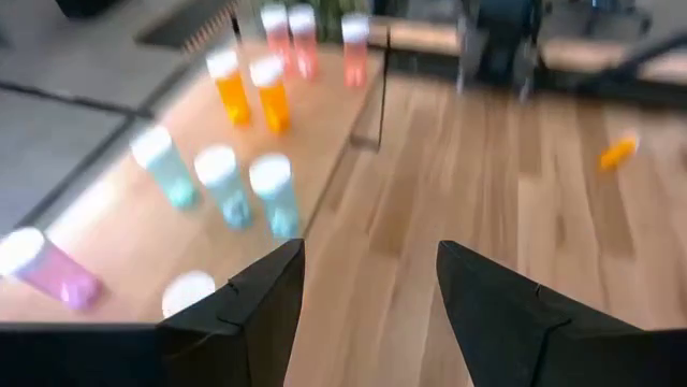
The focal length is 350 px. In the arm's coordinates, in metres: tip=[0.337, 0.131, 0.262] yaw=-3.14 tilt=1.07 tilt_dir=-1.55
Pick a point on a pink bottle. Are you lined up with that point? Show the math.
Pink bottle: at (34, 261)
Spot straight below the gripper: below the image
Offset right in the image: about -0.186 m
Offset up in the image: about 0.040 m
Image right, in the arm's axes = (cos(yaw), sin(yaw)) = (cos(-3.14), sin(-3.14)) = (-1.000, -0.002)
Image up, in the arm's axes = (-sin(yaw), cos(yaw)) = (0.002, -1.000)
Move = offset right * image right + offset up * image up = -0.186 * (-1.000, -0.002) + 0.040 * (0.002, -1.000) = (0.186, -0.040) m
New position = tip + move = (0.337, 0.131) + (0.186, -0.040) = (0.523, 0.091) m
Distance to move = sqrt(0.186^2 + (-0.040)^2) = 0.190 m
Lined up (within 0.02 m)? 0.190 >= 0.02, so no
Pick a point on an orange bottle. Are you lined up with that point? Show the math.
Orange bottle: at (222, 62)
Spot straight below the gripper: below the image
Offset right in the image: about -0.122 m
Offset up in the image: about 0.232 m
Image right, in the arm's axes = (cos(yaw), sin(yaw)) = (cos(-3.14), sin(-3.14)) = (-1.000, -0.002)
Image up, in the arm's axes = (-sin(yaw), cos(yaw)) = (0.002, -1.000)
Move = offset right * image right + offset up * image up = -0.122 * (-1.000, -0.002) + 0.232 * (0.002, -1.000) = (0.122, -0.232) m
New position = tip + move = (0.337, 0.131) + (0.122, -0.232) = (0.459, -0.101) m
Distance to move = sqrt(0.122^2 + (-0.232)^2) = 0.262 m
Lined up (within 0.02 m)? 0.262 >= 0.02, so no
